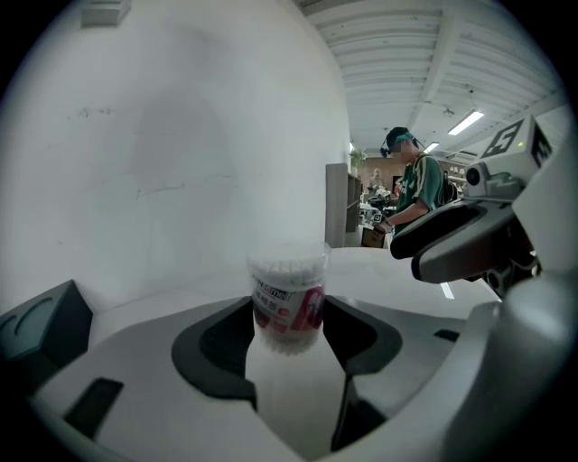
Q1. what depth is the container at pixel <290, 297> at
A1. 2.7 inches.

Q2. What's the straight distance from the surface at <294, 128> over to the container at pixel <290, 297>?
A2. 23.8 inches.

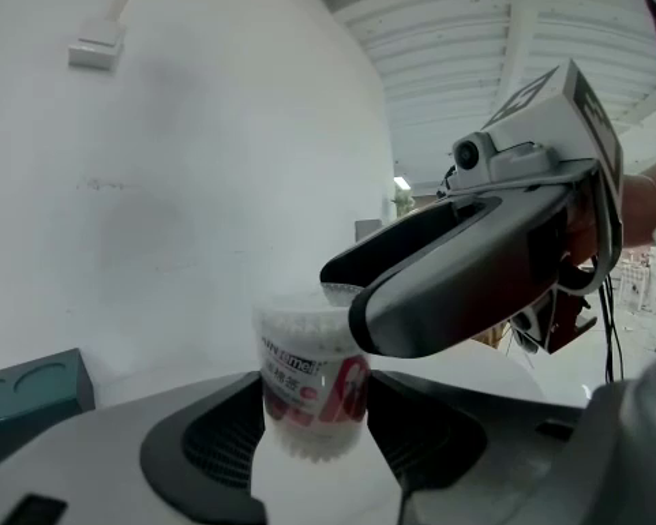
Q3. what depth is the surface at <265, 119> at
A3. 19.6 inches.

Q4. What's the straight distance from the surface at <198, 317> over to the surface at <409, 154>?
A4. 161.6 inches.

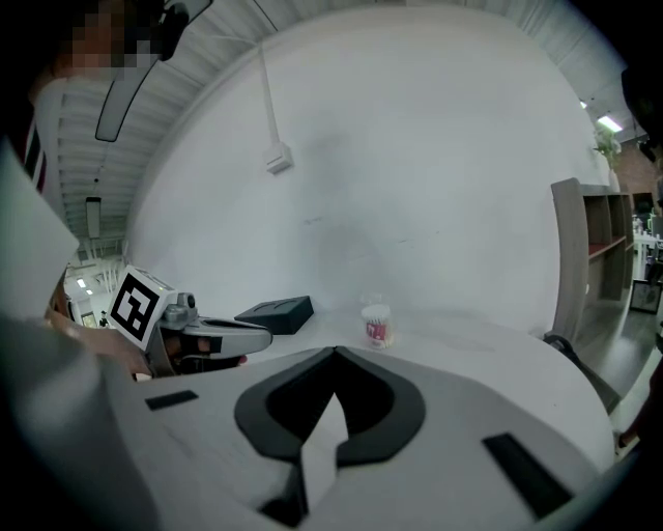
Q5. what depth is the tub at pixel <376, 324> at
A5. 10.3 inches.

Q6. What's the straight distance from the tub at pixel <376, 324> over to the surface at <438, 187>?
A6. 16.8 inches.

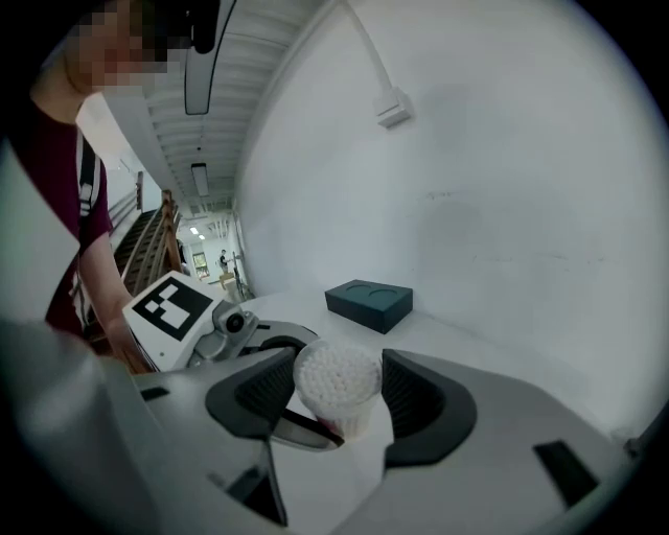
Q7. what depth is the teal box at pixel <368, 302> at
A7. 15.6 inches.

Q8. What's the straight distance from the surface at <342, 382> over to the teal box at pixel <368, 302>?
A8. 12.9 inches.

